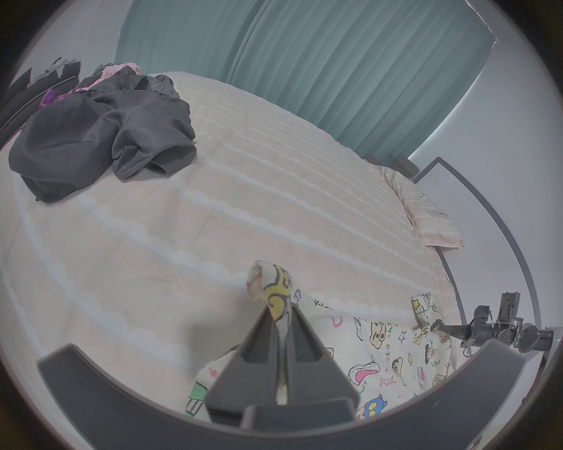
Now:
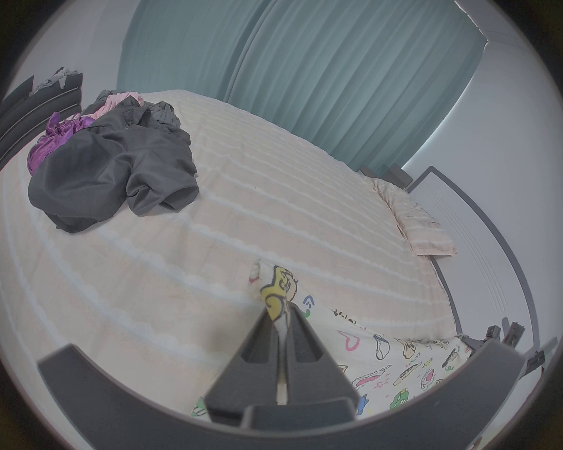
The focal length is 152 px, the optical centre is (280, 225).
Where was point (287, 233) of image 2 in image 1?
[299, 208]
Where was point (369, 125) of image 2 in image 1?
[376, 113]
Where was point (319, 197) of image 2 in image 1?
[330, 176]
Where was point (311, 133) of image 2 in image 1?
[316, 119]
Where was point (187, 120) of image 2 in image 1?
[186, 95]
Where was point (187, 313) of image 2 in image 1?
[172, 301]
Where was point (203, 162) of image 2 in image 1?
[203, 130]
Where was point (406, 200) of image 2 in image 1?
[413, 190]
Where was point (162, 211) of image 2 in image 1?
[151, 176]
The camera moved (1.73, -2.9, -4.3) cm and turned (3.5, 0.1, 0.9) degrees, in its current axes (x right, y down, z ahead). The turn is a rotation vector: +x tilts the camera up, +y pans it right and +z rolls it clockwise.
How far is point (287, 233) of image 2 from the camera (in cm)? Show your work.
Same point in image 1: (299, 208)
Lens distortion: small
Corrected for the turn = (299, 208) rotated by (-3.5, -0.1, -0.9) degrees = (298, 217)
Parallax in y = 217 - 233 = -16 px
Pixels from centre = 217 - 225 = -8 px
Depth = (focal length * move down - pixels from centre * move ahead) / parallax = (152 * (-2.9) - (-8) * (-4.3)) / (-16) = (-440.8 - 34.4) / (-16) = -475.2 / (-16) = 29.7 cm
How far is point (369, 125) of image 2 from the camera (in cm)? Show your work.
Same point in image 1: (376, 113)
Lens distortion: too large to triangulate
Depth ~ 103.5 cm
